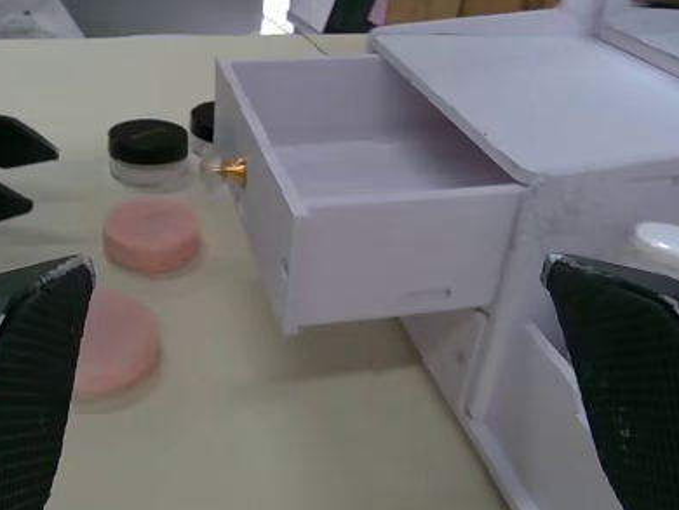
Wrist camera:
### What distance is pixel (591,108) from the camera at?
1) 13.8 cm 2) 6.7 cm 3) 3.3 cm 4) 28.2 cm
4

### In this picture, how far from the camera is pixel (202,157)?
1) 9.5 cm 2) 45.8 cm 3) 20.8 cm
2

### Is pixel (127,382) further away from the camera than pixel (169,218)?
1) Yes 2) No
2

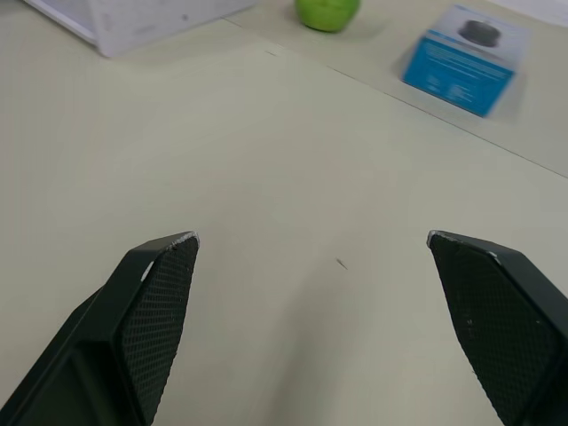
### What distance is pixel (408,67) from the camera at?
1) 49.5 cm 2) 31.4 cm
2

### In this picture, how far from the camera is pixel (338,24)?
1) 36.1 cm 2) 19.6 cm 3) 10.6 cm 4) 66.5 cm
1

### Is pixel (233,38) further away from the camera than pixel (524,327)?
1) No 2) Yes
2

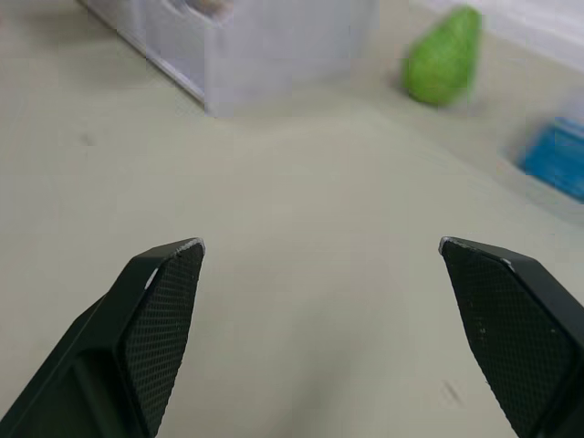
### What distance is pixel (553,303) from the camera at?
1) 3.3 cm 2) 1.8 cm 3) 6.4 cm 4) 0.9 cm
3

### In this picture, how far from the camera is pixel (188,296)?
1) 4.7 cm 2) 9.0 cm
2

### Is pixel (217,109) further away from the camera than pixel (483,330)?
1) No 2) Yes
2

